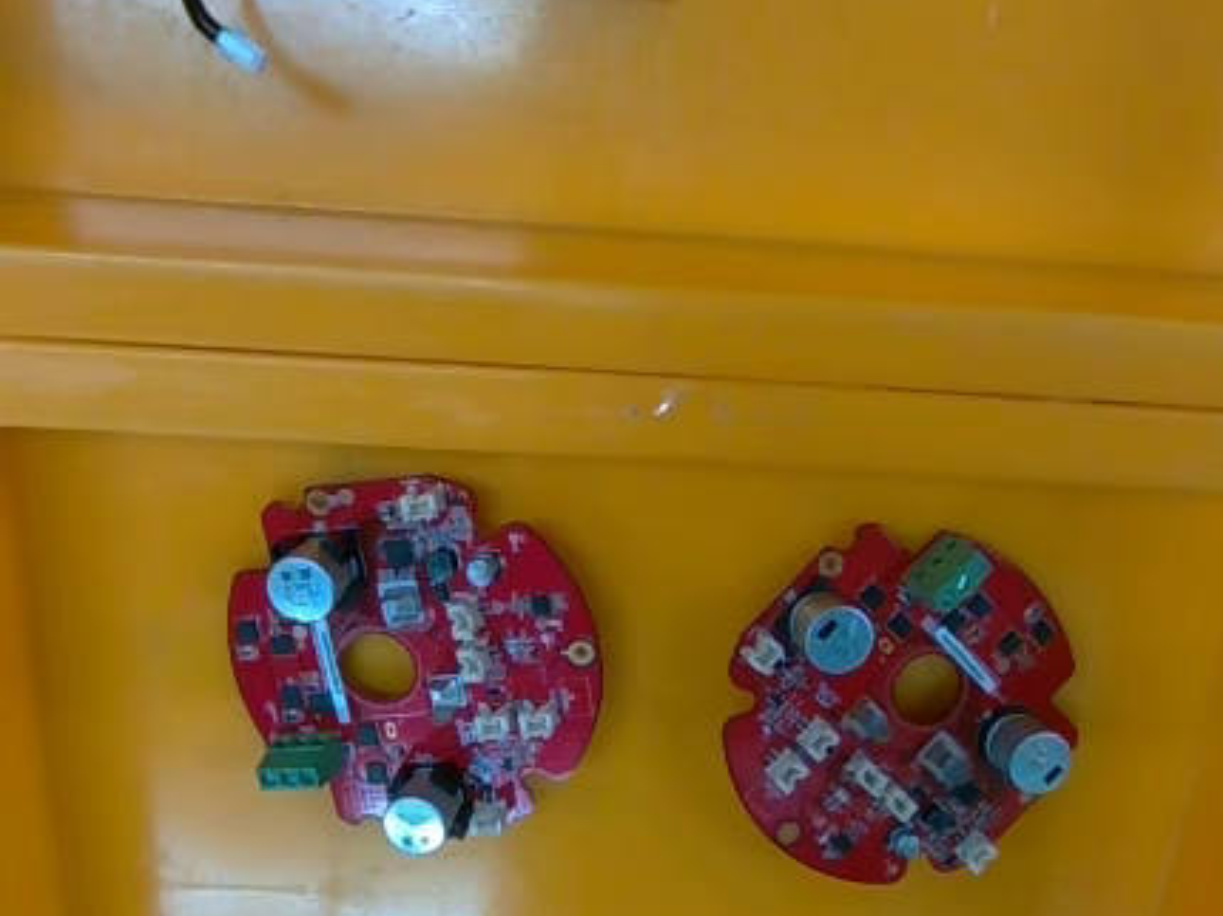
Shooting from very close at one fixed distance, which of the cylindrical component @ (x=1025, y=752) or the red circuit board @ (x=826, y=772) would need fewer photos stitched together to cover all of it?

The cylindrical component.

Is it a mistake to think the red circuit board @ (x=826, y=772) is smaller in real life than the cylindrical component?

Yes.

